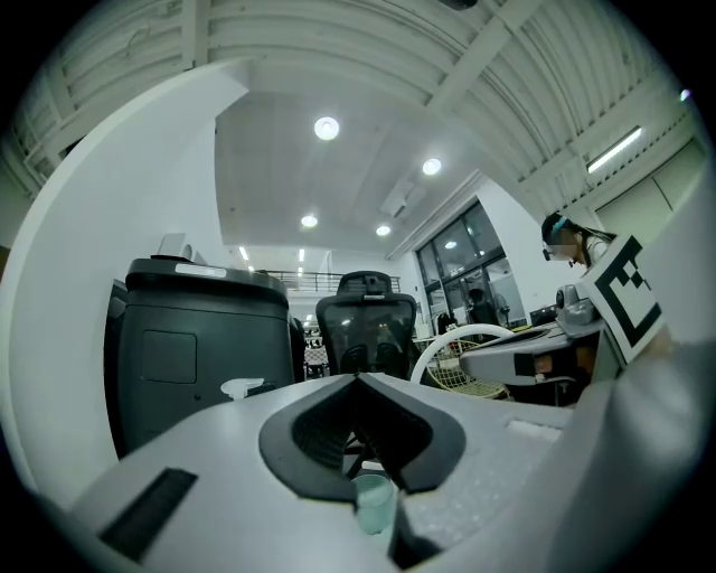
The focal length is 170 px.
The distance from the camera to the surface at [481, 316] is 128cm.
The surface at [410, 329] is at a depth of 84cm.
distance from the surface at [333, 351] to the surface at [414, 150] is roughly 488cm
The estimated depth of the surface at [414, 150] from the camera is 343cm.
